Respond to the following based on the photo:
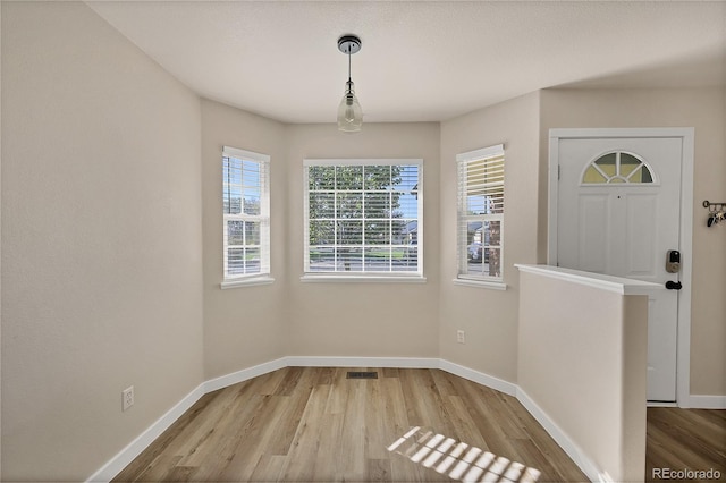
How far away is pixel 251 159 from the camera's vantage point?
126 inches

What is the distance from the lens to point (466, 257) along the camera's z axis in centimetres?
327

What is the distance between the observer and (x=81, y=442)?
66.7 inches

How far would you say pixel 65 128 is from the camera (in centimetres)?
160

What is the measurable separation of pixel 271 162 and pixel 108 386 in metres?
2.32

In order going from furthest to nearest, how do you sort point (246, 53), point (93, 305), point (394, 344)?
1. point (394, 344)
2. point (246, 53)
3. point (93, 305)

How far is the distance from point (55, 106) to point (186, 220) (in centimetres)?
119

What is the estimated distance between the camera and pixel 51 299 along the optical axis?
60.6 inches

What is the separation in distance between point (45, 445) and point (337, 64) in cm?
269

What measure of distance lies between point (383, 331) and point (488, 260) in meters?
1.32

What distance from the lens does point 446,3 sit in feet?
5.55

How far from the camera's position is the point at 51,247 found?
5.06 feet

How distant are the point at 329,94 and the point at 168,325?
7.44 feet

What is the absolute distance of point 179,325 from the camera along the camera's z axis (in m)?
2.54

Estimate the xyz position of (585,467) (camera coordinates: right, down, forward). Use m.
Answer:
(1.32, 1.34, 1.89)

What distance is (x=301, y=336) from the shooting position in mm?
3504

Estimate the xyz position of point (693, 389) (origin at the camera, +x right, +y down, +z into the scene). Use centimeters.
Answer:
(274, 123, 264)

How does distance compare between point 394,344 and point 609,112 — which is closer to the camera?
point 609,112

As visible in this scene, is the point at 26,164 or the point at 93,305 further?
the point at 93,305

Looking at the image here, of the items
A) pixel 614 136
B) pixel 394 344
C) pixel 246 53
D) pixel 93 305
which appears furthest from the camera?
pixel 394 344

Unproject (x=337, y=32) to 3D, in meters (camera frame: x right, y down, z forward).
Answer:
(-0.15, -1.26, 1.91)

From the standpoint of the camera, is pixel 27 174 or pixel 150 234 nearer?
pixel 27 174

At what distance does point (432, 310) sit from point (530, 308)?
41.9 inches
